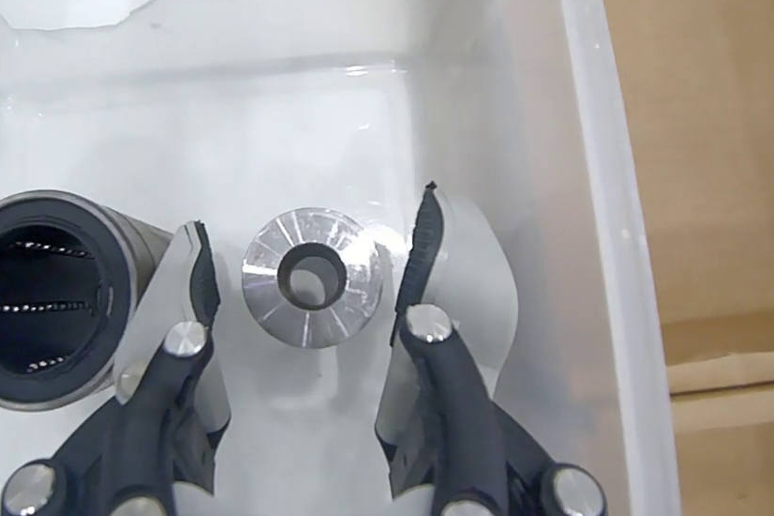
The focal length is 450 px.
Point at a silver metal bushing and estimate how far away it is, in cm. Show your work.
Pixel: (311, 268)
Endpoints: (312, 207), (312, 348)
Apparent span = 348 - 207 = 141 px
Actual span ≈ 3.5 cm
Distance = focal length * actual span / apparent span = 450 * 3.5 / 141 = 11.2 cm
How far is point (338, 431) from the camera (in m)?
0.164
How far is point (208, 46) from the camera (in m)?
0.168
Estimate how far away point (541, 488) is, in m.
0.067
